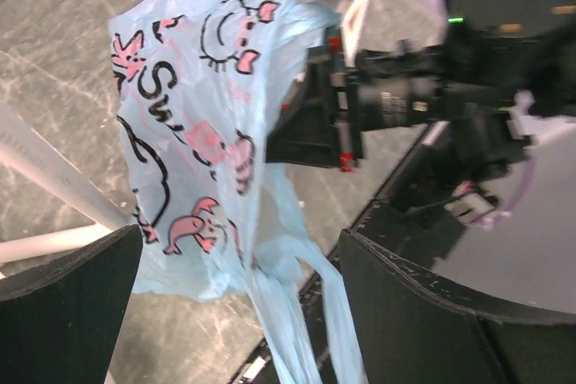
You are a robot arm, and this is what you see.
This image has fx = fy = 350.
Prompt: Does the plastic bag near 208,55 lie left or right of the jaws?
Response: Looks like left.

